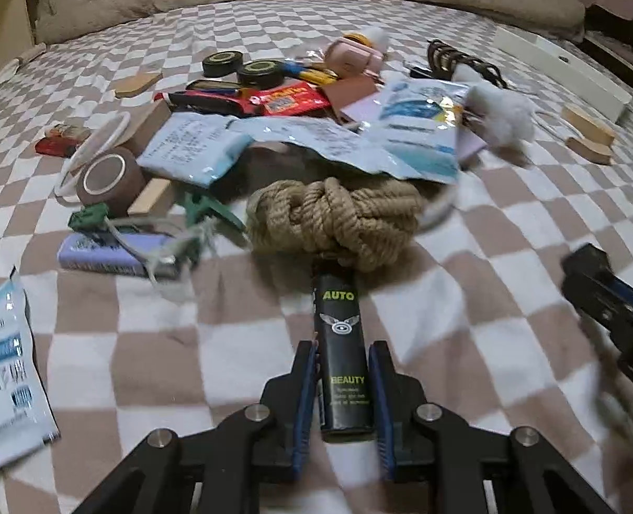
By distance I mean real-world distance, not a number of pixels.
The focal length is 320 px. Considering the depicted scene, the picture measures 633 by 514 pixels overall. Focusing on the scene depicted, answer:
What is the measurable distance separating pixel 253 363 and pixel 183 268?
62 mm

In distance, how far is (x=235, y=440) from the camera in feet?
0.224

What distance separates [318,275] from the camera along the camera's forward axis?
134mm

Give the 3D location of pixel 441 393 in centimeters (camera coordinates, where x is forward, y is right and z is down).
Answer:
(10.7, 4.7, 5.2)

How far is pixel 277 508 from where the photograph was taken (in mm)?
82

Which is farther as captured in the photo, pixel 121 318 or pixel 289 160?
pixel 289 160

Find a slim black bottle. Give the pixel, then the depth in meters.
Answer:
[343, 351], 0.113 meters

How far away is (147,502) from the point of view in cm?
4.6

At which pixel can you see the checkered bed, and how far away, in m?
(500, 247), 0.162 m

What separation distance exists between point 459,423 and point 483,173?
0.190 m

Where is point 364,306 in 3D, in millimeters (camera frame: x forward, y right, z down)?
(136, 20, 21)

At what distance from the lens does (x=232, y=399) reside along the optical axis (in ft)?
0.353

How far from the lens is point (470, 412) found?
0.337 feet

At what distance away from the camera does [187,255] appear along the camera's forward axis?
0.497 ft

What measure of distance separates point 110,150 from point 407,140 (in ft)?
0.603

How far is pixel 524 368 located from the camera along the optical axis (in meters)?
0.113

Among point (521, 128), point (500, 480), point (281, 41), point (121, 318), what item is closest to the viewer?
point (500, 480)

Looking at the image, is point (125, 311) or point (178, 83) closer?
point (125, 311)

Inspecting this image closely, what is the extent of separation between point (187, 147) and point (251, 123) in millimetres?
43
